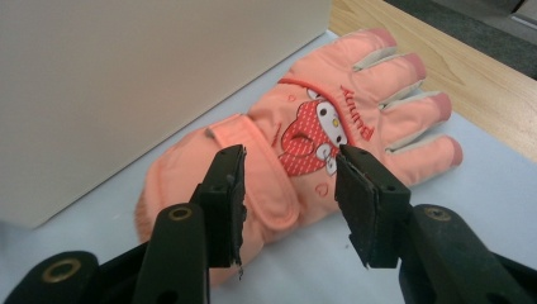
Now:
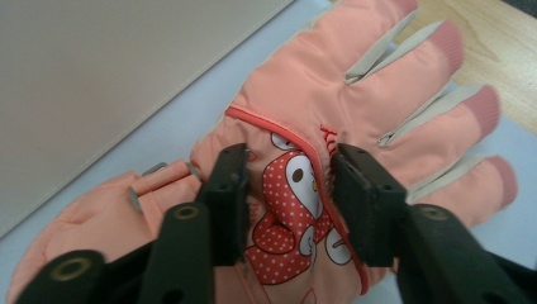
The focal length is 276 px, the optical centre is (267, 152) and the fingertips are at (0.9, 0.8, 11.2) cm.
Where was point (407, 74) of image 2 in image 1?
[389, 71]
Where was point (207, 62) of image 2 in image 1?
[259, 70]
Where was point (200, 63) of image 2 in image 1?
[255, 70]
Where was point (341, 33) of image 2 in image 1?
[350, 46]
